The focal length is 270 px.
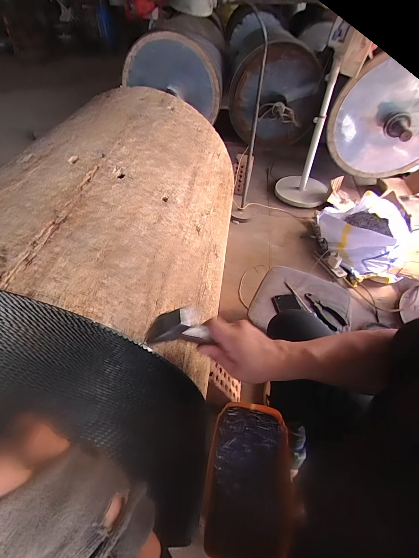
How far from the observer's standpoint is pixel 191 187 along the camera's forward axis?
630 mm

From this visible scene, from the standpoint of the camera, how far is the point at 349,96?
4.441ft

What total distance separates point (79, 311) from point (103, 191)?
0.762 feet

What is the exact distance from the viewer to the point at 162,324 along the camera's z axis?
0.321 metres

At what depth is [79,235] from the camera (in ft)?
1.301

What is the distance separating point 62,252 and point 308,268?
110.7 cm

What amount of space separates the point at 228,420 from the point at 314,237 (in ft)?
3.627

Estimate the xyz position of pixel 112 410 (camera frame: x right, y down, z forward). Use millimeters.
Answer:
(-109, 148, 308)

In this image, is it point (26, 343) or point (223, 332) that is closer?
point (26, 343)

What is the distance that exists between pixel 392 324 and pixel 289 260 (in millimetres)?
478

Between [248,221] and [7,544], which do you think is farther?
[248,221]

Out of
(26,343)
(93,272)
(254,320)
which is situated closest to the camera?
(26,343)

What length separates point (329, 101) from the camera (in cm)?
136.0

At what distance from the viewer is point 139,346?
36.5 cm

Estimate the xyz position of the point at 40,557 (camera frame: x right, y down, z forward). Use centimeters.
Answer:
(-11.1, 18.4, 18.1)

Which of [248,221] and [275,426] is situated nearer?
[275,426]

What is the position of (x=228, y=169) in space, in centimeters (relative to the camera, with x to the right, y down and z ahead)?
(6.0, -35.3, 87.9)

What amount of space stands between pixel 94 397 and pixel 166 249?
260 millimetres

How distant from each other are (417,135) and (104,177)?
5.444 feet

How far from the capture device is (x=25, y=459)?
19.5cm

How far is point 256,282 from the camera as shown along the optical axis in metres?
1.219

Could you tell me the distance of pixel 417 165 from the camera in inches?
61.07

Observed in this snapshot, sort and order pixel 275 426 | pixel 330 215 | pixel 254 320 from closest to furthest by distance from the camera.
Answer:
pixel 275 426 < pixel 254 320 < pixel 330 215
